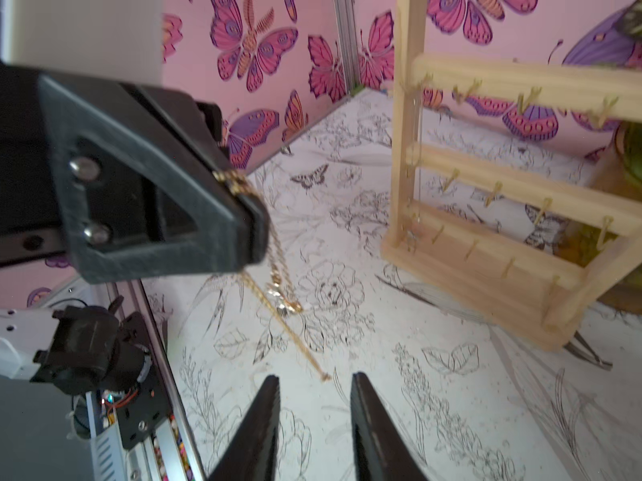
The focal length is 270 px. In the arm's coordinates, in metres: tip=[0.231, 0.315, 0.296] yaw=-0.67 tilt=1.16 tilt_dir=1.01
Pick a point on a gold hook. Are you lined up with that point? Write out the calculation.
Gold hook: at (608, 217)
Spot straight below the gripper: (379, 448)
Offset right in the image ≈ 0.211 m
Offset up in the image ≈ 0.126 m
Image right, in the arm's axes = (cos(yaw), sin(yaw)) = (cos(-0.67), sin(-0.67)) = (0.784, -0.621)
Image up, in the arm's axes = (-sin(yaw), cos(yaw)) = (0.621, 0.784)
Move = offset right * image right + offset up * image up = 0.211 * (0.784, -0.621) + 0.126 * (0.621, 0.784) = (0.244, -0.032) m
Goal = tip + move = (0.231, 0.315) + (0.244, -0.032) = (0.475, 0.283) m
Distance to move = sqrt(0.244^2 + (-0.032)^2) = 0.246 m
Lined up (within 0.02 m)? 0.246 >= 0.02, so no
